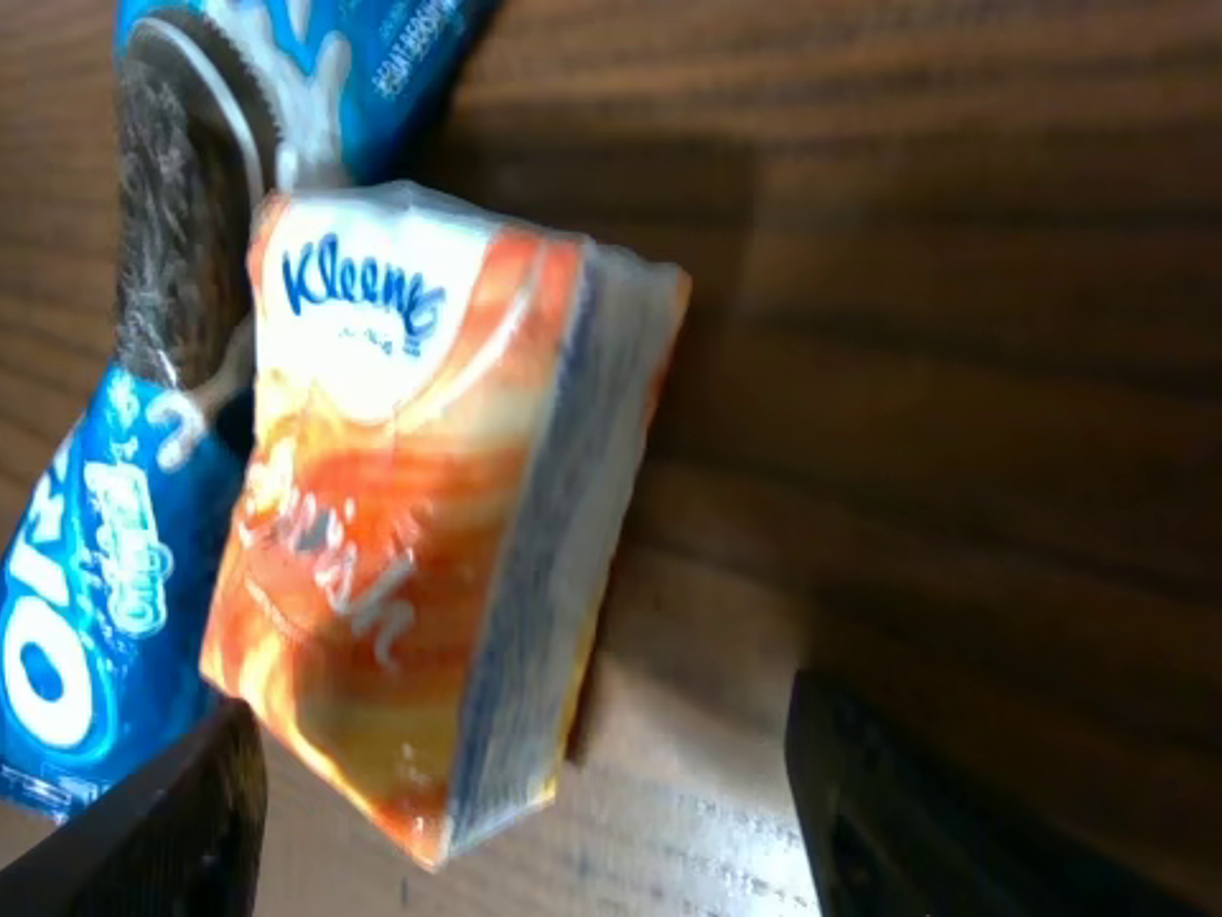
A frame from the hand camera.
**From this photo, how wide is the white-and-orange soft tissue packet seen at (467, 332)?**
Around 1.9 inches.

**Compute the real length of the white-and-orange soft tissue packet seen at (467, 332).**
Around 2.6 inches.

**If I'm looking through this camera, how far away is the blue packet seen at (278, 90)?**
Around 4.0 inches.

